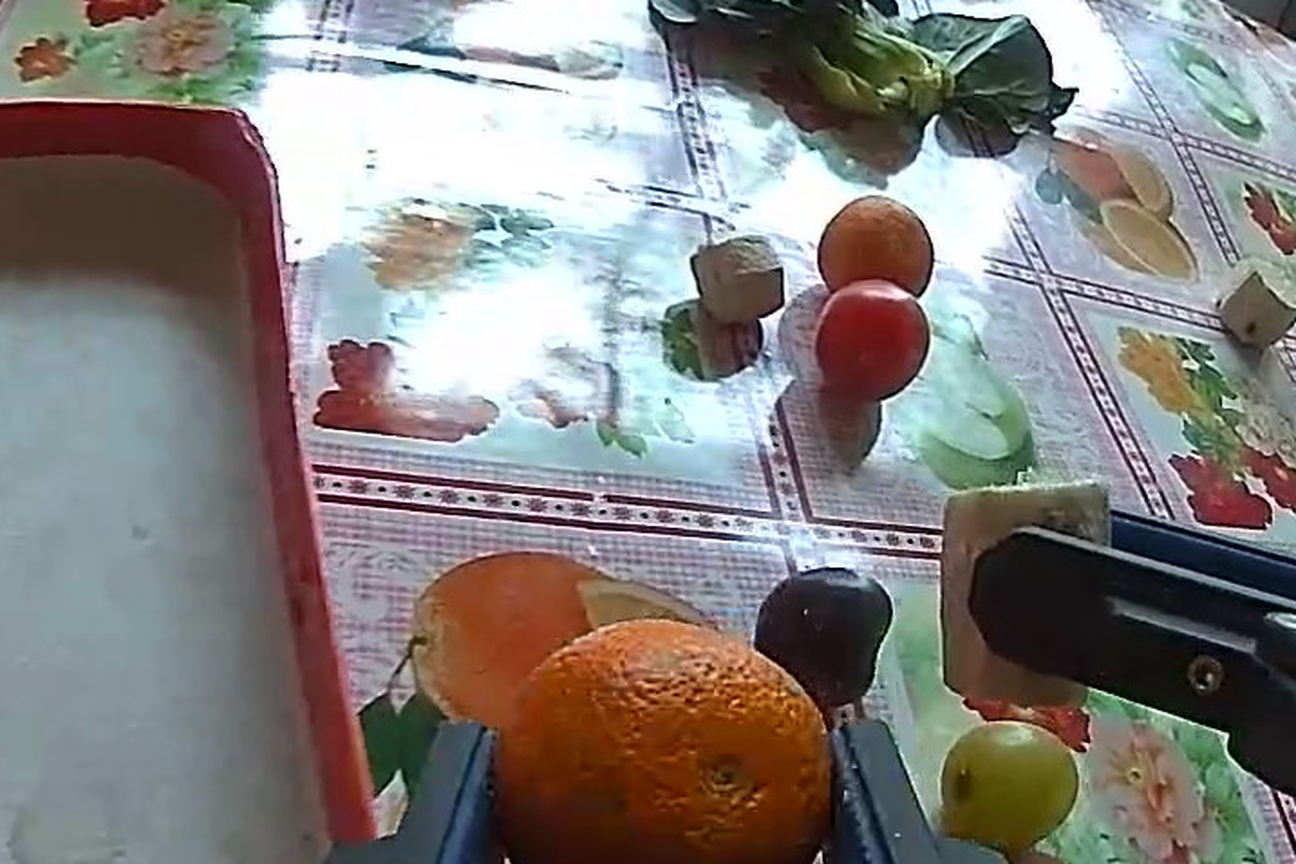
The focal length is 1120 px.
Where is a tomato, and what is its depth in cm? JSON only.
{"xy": [870, 335], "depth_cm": 28.1}
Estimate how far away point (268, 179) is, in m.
0.24
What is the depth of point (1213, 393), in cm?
36.4
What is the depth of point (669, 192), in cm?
33.6
